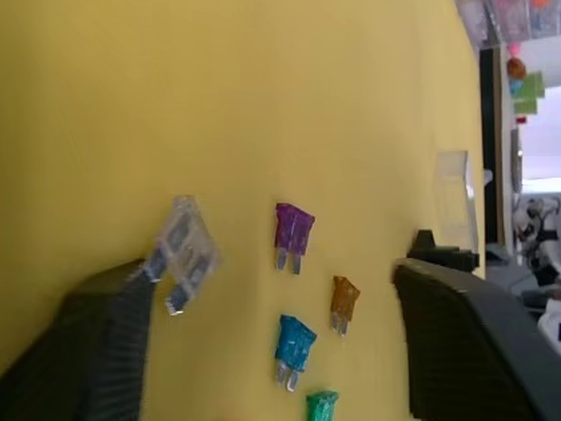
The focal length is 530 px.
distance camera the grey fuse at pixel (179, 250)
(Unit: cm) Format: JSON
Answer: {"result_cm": 10.1}
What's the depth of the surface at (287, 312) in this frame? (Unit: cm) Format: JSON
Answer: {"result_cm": 14.9}
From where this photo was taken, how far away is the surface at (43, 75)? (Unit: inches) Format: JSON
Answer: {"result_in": 2.9}
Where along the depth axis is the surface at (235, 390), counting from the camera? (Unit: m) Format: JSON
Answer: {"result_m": 0.121}
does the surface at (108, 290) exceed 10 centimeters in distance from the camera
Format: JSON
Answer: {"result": false}
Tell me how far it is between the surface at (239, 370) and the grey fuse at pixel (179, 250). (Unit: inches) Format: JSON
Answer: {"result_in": 1.5}
